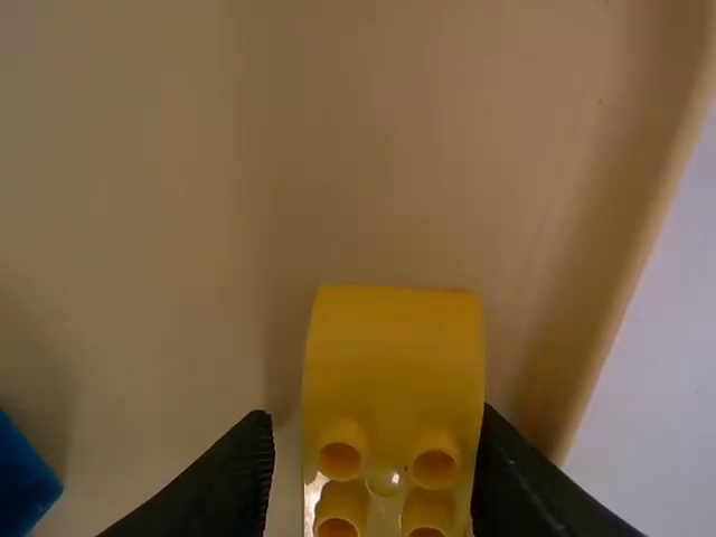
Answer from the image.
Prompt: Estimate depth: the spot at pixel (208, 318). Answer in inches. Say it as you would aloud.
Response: Four inches

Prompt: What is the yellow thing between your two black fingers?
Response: A toy building brick

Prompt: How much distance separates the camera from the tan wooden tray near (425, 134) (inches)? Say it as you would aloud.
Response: Three inches

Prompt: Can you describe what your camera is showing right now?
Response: A curved yellow toy brick with hollow tubes sits between two black gripper fingers, over a tan surface with a raised edge, with part of a blue object at the left and a pale grey area at the right.

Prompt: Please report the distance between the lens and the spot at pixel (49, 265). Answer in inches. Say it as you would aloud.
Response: Four inches

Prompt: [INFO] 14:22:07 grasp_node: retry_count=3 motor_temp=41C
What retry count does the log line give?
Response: 3

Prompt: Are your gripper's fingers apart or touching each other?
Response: Apart

